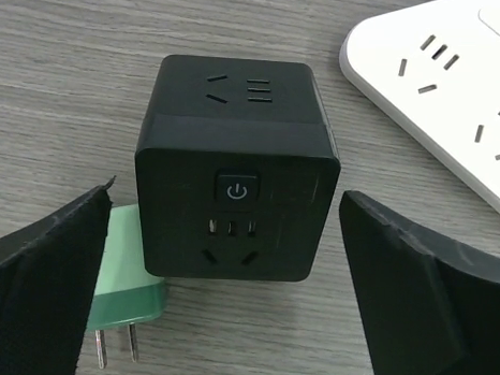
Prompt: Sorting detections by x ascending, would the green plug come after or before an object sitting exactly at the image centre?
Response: before

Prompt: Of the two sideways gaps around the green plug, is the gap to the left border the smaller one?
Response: yes

